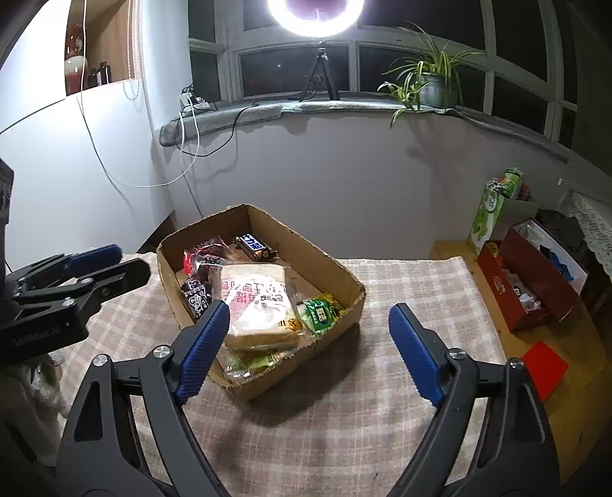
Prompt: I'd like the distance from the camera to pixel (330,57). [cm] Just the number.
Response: 101.8

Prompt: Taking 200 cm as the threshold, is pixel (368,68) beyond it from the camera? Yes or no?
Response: no

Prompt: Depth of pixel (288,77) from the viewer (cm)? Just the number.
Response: 112.0

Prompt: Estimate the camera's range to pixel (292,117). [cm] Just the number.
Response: 56.7

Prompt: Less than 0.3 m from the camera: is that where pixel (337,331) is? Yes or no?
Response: yes

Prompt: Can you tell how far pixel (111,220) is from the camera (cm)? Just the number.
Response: 48.7

